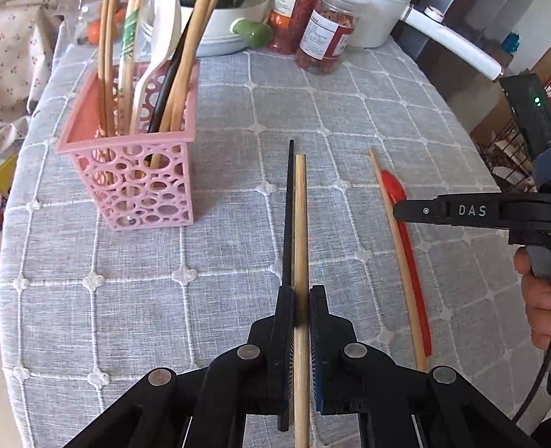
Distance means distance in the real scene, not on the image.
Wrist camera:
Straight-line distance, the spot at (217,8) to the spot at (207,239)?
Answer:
It comes to 26.1 cm.
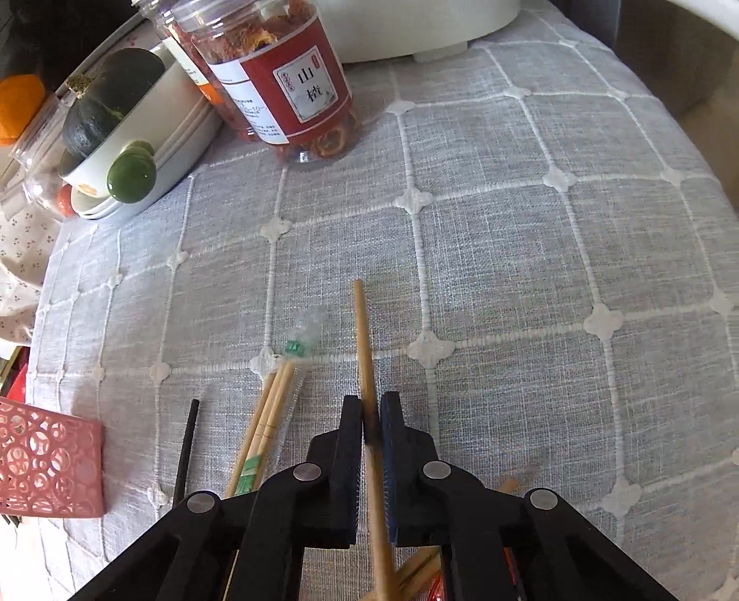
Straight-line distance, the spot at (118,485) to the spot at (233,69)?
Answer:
It comes to 23.7 cm.
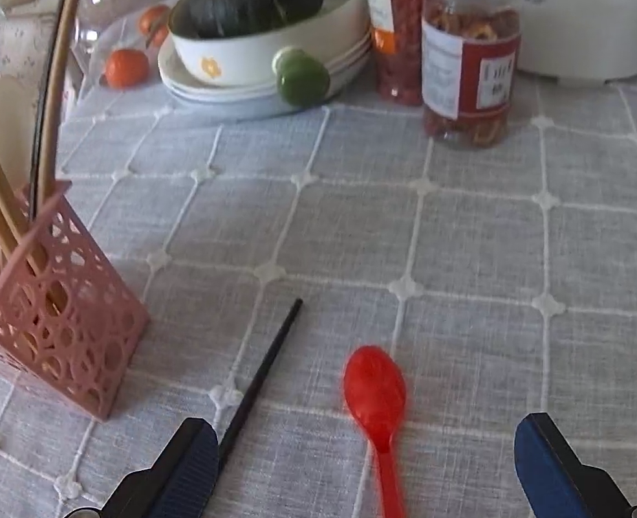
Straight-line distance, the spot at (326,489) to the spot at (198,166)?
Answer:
It comes to 22.7 cm.
